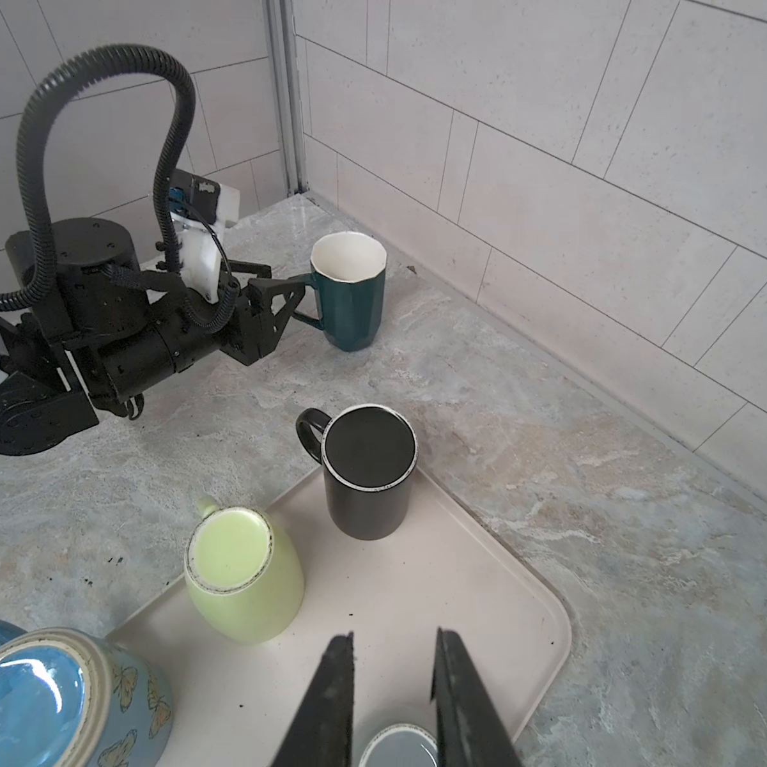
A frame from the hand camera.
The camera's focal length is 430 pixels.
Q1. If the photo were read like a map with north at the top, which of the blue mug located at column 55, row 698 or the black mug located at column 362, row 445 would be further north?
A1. The black mug

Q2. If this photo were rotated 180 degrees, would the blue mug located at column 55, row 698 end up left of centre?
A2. No

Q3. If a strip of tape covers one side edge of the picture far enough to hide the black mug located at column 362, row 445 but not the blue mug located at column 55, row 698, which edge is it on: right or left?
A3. Right

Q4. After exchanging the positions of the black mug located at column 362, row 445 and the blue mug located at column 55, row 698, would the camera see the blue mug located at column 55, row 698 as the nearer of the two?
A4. No

